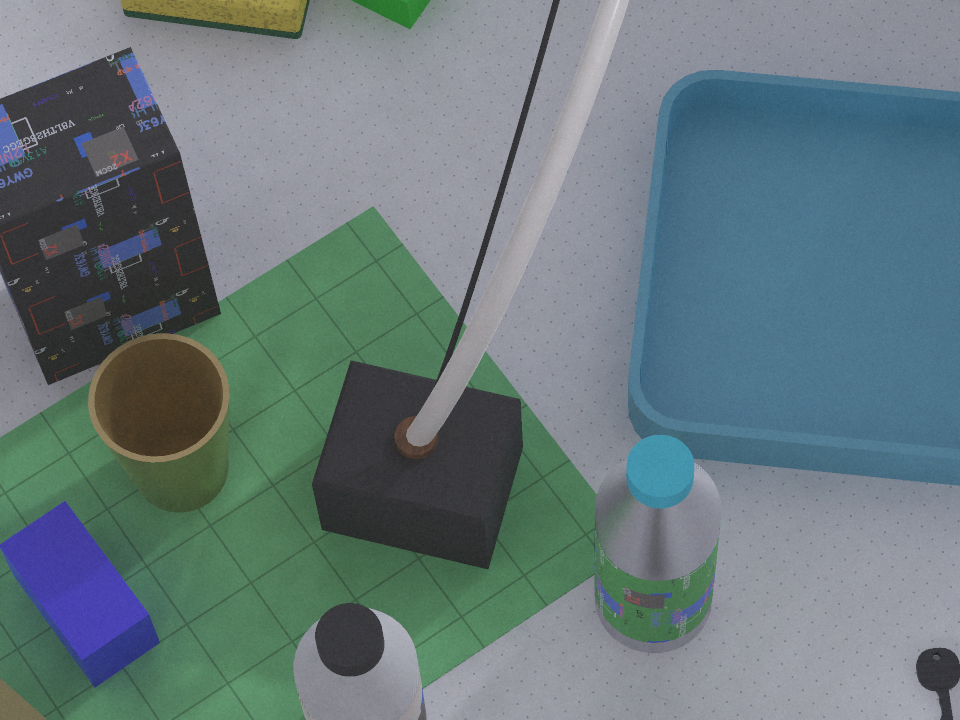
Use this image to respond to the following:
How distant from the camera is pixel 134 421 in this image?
4.836ft

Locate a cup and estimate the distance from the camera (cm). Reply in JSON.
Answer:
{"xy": [164, 418], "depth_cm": 149.0}

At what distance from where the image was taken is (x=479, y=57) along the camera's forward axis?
1.594 meters

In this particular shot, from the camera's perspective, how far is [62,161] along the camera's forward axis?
4.516 feet

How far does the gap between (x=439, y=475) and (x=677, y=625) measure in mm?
134

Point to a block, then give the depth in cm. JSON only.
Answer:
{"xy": [80, 594], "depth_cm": 142.5}

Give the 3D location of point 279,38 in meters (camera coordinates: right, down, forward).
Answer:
(-0.108, -0.174, 1.603)

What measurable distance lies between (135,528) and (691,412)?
285 mm

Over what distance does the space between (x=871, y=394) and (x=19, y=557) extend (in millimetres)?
432

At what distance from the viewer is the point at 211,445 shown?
1416 mm

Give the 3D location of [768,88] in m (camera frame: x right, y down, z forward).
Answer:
(0.150, -0.142, 1.548)

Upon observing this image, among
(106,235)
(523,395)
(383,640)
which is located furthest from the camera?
(523,395)

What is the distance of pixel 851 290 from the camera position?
4.999ft

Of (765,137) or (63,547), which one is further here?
(765,137)

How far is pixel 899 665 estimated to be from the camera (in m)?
1.440

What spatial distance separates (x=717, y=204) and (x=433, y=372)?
0.573ft

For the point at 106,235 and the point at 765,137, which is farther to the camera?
the point at 765,137

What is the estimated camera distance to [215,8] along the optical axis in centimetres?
158.7

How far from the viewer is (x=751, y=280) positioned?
5.014ft
